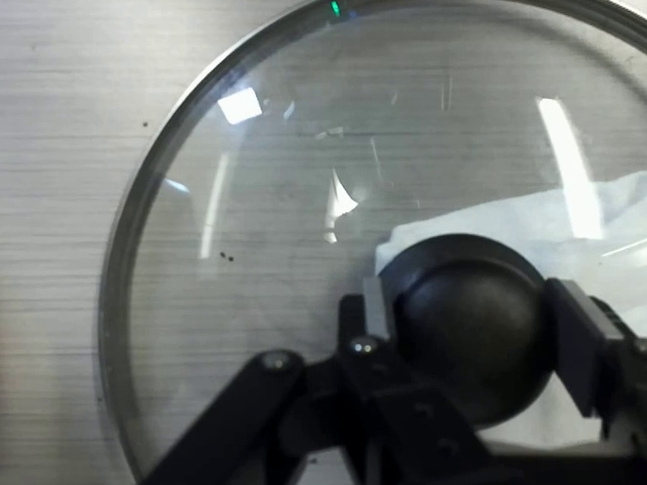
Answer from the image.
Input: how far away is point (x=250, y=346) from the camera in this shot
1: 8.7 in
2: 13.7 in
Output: 1
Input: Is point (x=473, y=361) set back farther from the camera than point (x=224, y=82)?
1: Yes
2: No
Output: 2
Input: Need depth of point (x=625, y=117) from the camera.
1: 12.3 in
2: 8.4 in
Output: 2
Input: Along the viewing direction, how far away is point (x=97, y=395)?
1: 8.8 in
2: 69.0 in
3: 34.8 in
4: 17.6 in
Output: 1
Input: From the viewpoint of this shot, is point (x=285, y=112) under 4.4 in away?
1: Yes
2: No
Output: 2
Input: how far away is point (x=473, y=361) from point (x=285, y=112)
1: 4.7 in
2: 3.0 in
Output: 1
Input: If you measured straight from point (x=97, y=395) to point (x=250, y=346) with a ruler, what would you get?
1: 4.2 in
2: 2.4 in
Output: 2
